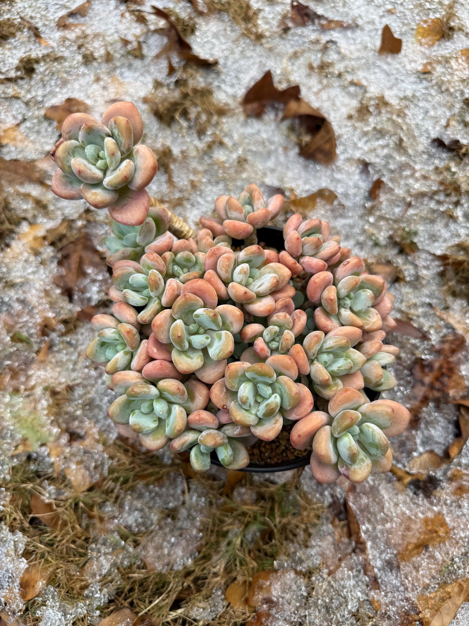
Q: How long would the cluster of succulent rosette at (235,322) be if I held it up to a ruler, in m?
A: 0.200 meters
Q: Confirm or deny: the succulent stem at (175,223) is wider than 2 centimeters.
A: No
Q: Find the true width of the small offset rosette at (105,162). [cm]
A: 5.1 centimeters
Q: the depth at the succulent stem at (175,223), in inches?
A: 11.3 inches
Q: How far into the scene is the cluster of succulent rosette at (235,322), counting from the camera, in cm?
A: 23.1 centimeters
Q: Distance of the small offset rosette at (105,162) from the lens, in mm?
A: 228 millimeters
